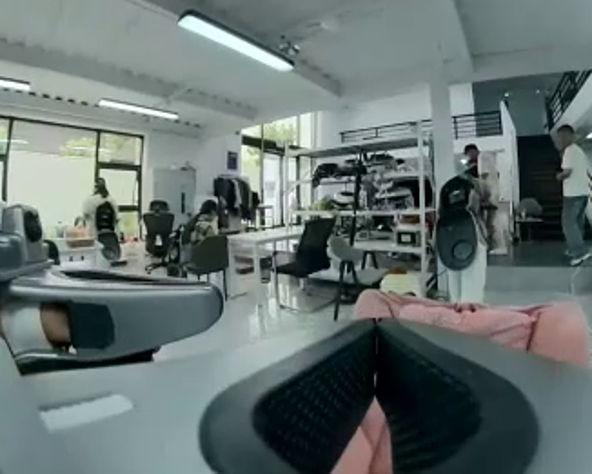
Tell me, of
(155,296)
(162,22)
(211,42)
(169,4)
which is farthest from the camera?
(211,42)

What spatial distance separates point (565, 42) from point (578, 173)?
1.46m

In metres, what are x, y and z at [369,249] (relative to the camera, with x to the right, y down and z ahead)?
(0.714, 0.138, 2.678)

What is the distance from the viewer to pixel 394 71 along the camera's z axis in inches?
111.59

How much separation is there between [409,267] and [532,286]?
142.2cm

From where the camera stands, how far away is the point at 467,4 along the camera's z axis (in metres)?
1.43

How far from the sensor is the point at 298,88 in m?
3.45

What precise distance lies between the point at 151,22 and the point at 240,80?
4.706 feet

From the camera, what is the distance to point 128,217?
497.6cm

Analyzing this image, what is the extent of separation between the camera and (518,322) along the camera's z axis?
0.53 metres

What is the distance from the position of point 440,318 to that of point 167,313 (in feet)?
2.31

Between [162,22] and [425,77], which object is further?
[425,77]

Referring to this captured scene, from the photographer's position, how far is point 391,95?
9.930 ft

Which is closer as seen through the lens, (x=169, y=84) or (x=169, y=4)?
(x=169, y=4)

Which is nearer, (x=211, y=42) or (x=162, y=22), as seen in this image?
(x=162, y=22)

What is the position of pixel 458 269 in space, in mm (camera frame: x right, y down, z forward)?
(1076, 259, 1656)

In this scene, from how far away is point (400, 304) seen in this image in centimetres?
76.0

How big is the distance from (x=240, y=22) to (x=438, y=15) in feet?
5.92

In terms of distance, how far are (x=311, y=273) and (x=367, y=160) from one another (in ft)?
4.42

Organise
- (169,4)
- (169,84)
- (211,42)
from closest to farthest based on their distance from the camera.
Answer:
(169,4), (211,42), (169,84)

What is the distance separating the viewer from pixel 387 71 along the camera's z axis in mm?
2850

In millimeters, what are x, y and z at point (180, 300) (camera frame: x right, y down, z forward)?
(-55, 31, 135)

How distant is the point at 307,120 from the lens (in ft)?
13.99
